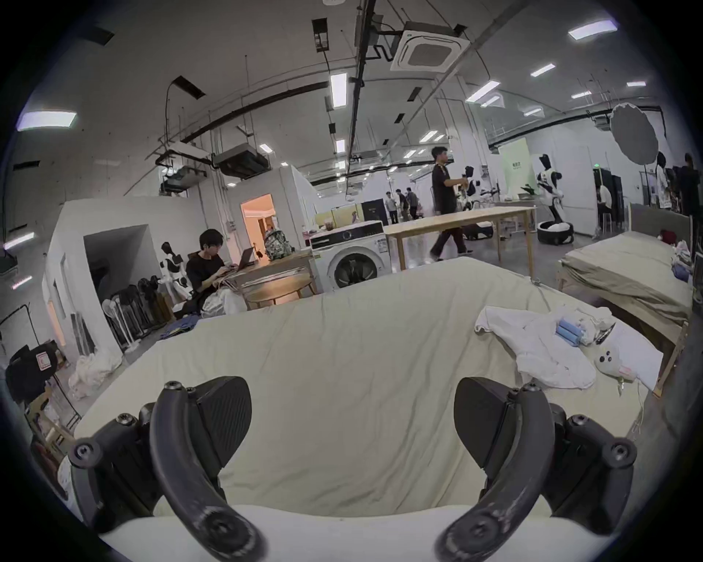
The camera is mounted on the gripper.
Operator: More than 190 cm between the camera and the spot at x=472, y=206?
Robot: Yes
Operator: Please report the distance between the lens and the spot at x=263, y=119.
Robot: 531.3 cm
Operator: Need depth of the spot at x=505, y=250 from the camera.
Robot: 281.5 cm
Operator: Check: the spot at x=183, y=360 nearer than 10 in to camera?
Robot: No
